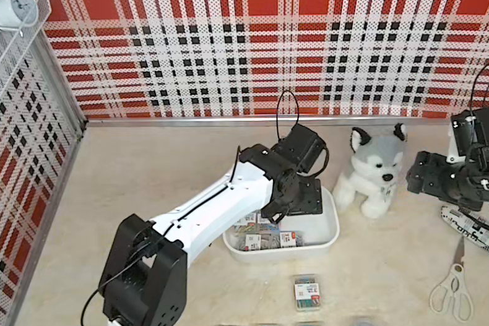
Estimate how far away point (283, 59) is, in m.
1.16
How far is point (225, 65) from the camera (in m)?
1.16
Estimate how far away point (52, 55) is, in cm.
110.0
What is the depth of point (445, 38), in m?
1.10
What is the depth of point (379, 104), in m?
1.27
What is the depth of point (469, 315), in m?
0.89
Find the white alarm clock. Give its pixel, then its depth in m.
(7, 3), 0.810 m
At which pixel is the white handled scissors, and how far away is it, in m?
(455, 290), 0.923 m
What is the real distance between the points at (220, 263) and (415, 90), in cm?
70.2
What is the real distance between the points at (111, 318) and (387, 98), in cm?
94.9
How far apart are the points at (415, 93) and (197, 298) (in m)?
0.78
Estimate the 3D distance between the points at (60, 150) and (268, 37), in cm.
62.9
